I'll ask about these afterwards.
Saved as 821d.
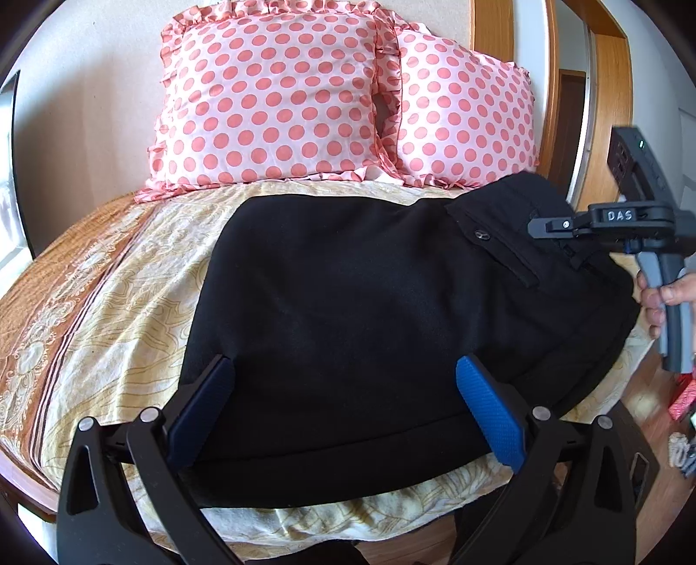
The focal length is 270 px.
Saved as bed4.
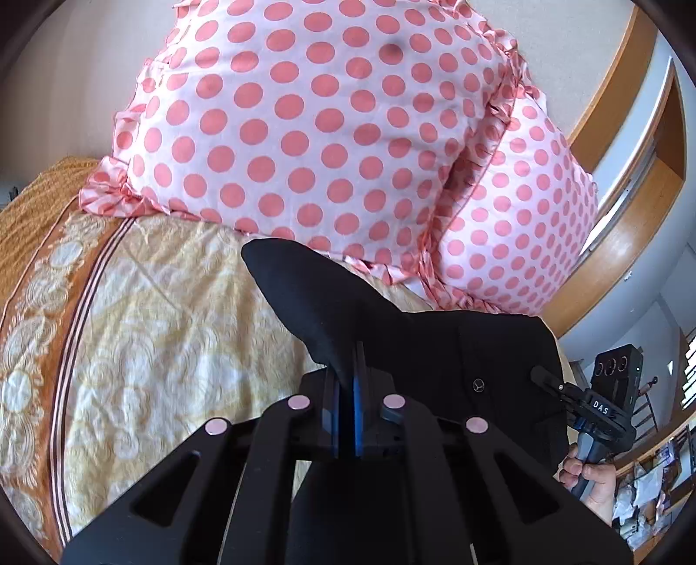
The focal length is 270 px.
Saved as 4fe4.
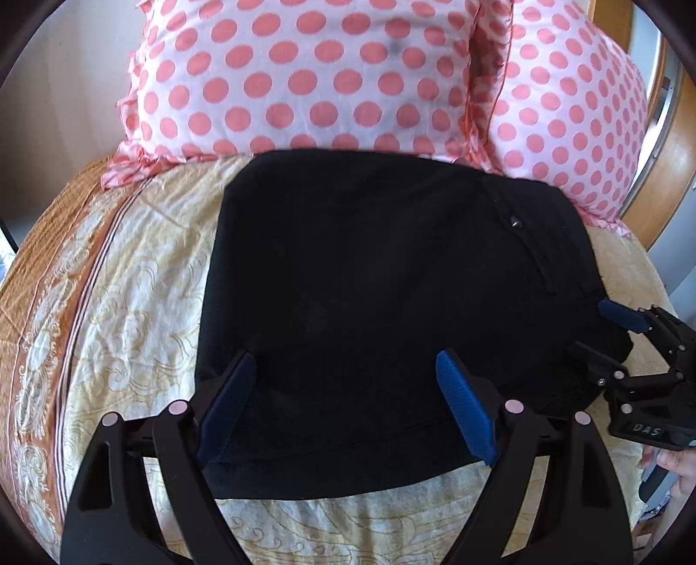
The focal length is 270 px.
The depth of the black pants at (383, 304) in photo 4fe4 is 0.138 m.
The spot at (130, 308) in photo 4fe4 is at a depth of 0.140 m.
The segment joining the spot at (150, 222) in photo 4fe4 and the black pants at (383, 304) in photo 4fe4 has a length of 0.212 m.
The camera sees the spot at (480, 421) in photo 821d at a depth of 0.083 m.
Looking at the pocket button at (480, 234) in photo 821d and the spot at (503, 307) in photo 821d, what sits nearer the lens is the spot at (503, 307) in photo 821d.
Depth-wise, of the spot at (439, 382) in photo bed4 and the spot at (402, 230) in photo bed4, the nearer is the spot at (439, 382) in photo bed4.
